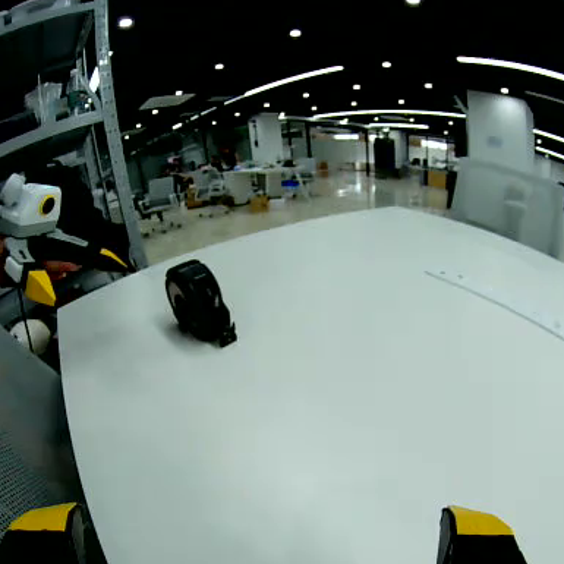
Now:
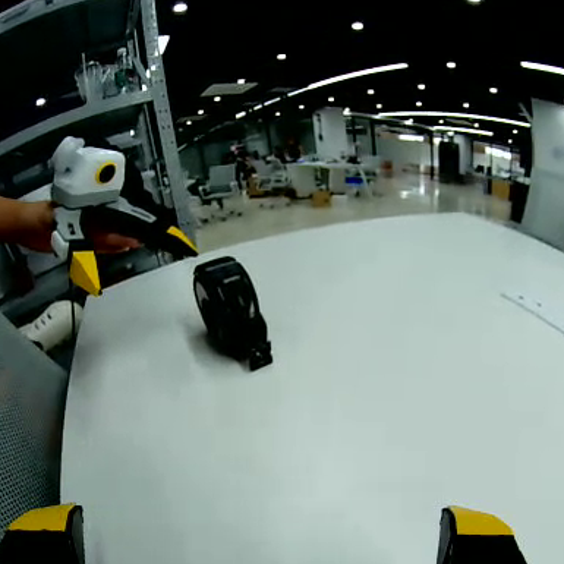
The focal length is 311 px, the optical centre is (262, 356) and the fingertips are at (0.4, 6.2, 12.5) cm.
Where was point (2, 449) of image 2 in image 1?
[11, 440]
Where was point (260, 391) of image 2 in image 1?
[231, 373]
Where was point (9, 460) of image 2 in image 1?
[19, 450]
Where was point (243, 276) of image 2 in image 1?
[208, 273]
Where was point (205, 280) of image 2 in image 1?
[178, 279]
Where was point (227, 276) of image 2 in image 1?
[196, 274]
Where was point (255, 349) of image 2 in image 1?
[223, 330]
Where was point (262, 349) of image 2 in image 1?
[228, 329]
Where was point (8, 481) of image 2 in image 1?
[24, 465]
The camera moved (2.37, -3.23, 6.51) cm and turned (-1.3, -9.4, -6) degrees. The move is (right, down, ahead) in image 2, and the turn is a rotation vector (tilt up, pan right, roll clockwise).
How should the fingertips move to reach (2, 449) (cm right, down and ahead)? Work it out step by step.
Same point in image 1: (11, 440)
Lens distortion: too large to triangulate
Depth by eye ≈ 18.5 cm
Right of the camera ≈ -21.9 cm
Down from the camera ≈ 7.8 cm
Offset = (right, down, depth) − fingertips = (-21.9, 7.8, 18.5) − (0.4, 6.2, 12.5) = (-22.3, 1.6, 6.0) cm
Is that point where the fingertips would close? no
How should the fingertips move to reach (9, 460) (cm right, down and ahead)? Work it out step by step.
Same point in image 1: (19, 450)
Lens distortion: too large to triangulate
Depth by eye ≈ 18.6 cm
Right of the camera ≈ -21.2 cm
Down from the camera ≈ 8.8 cm
Offset = (right, down, depth) − fingertips = (-21.2, 8.8, 18.6) − (0.4, 6.2, 12.5) = (-21.6, 2.6, 6.1) cm
Is that point where the fingertips would close? no
